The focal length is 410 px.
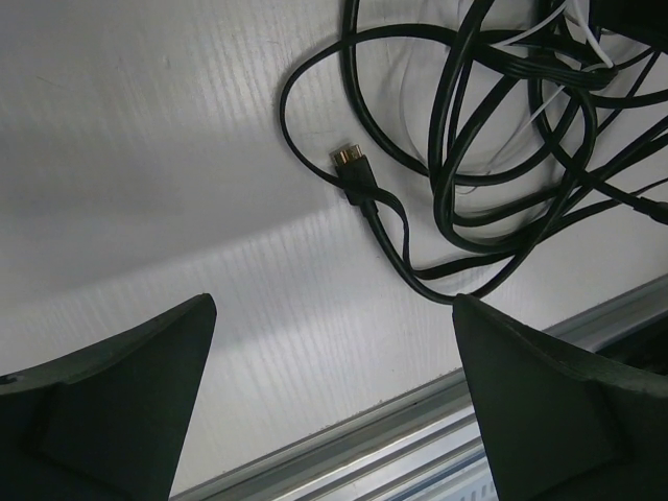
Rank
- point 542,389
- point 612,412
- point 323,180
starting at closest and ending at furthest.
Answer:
point 612,412
point 542,389
point 323,180

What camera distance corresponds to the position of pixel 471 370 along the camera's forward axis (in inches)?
5.10

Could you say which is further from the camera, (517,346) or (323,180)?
(323,180)

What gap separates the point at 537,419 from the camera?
0.086m

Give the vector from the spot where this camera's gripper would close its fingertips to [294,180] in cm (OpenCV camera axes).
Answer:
(-1.1, -5.3, 3.6)

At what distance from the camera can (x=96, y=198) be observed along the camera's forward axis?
0.163 metres

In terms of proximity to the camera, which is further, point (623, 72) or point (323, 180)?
point (623, 72)

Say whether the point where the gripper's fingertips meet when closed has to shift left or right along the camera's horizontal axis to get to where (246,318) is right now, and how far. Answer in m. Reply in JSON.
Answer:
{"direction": "left", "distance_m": 0.036}

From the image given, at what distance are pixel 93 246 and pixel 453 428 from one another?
26.9cm

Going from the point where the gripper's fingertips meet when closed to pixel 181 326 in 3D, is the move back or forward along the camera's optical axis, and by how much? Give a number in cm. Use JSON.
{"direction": "back", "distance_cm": 2.9}

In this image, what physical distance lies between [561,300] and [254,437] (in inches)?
9.02

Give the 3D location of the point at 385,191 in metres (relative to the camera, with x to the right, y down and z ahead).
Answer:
(0.029, -0.032, 0.190)

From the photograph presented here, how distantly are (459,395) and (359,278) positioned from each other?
0.140m

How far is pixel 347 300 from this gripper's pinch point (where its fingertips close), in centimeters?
7.5

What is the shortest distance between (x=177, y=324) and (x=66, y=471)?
5.0 centimetres

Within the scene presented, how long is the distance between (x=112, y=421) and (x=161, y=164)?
11.0cm

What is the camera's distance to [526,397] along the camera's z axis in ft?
0.299

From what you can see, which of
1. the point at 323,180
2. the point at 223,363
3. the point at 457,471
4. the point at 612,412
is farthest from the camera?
the point at 457,471

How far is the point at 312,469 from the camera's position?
0.272m

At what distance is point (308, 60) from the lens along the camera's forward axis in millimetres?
167

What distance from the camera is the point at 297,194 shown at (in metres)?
0.189

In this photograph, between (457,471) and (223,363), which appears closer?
(223,363)

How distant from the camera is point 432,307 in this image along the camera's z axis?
246 mm

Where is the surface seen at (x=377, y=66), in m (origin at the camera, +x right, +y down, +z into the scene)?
(0.024, -0.085, 0.177)

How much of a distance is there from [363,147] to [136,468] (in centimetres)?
15.1

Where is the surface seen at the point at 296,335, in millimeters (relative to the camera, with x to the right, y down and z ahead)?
(-14, 40, 222)

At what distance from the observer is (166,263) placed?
7.18 inches
